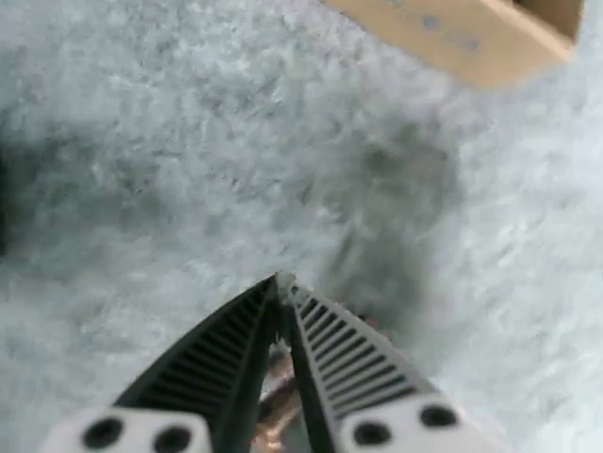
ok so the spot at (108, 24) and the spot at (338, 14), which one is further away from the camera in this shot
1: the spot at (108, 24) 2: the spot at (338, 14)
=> 2
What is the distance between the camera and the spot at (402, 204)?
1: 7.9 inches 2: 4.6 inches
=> 1
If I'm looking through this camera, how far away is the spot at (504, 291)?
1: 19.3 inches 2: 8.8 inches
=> 2
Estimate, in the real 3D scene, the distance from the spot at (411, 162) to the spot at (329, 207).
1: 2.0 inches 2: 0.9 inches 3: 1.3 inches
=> 1
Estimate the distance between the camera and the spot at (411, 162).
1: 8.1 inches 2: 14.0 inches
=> 1
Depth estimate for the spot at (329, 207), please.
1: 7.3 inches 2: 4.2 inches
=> 1
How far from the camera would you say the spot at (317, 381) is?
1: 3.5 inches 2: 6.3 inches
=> 1
